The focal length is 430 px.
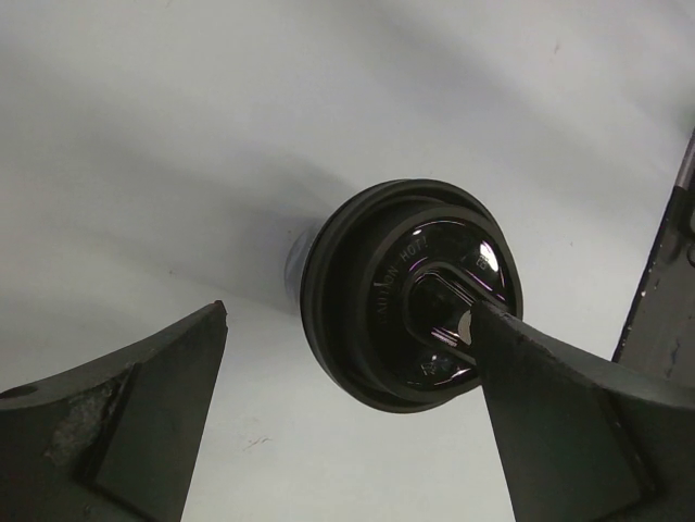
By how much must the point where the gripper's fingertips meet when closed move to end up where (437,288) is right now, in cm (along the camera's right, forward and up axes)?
(3.3, 0.5, 0.9)

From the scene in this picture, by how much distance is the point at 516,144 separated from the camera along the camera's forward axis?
29.7 centimetres

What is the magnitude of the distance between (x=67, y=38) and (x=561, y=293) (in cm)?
34.4

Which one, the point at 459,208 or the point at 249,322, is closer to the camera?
the point at 459,208

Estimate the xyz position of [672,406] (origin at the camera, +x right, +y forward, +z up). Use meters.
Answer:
(0.046, 0.060, -0.020)

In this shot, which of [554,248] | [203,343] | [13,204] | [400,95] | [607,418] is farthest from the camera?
[554,248]

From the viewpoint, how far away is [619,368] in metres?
0.088

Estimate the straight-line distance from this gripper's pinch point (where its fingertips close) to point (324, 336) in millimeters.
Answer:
11

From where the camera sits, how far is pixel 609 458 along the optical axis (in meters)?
0.070

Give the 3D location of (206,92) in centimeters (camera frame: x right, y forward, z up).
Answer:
(-7.6, 22.2, 9.0)

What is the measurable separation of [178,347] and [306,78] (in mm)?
184

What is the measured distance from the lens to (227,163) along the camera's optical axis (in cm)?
22.8

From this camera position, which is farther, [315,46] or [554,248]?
[554,248]

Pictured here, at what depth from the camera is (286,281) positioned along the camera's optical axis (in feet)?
0.798

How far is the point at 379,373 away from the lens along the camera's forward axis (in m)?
0.147

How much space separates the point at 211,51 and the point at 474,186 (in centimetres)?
17.9

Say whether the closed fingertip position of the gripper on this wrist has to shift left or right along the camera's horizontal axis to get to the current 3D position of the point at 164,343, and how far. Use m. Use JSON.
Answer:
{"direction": "left", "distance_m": 0.044}

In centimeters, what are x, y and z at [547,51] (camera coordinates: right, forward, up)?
(14.1, 30.2, 15.3)

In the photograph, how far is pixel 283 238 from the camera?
9.50 inches

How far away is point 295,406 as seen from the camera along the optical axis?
0.820 ft

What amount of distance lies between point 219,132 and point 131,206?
0.194 feet

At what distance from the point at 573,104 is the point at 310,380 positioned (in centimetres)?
27.5

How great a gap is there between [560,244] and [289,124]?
0.715 ft

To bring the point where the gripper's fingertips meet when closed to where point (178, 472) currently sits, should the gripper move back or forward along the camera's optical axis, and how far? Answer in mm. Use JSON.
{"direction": "back", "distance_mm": 41}

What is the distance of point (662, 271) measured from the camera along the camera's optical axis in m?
0.358

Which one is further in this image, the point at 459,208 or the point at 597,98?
the point at 597,98

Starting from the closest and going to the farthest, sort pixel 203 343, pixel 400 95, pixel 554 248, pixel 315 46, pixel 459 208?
1. pixel 203 343
2. pixel 459 208
3. pixel 315 46
4. pixel 400 95
5. pixel 554 248
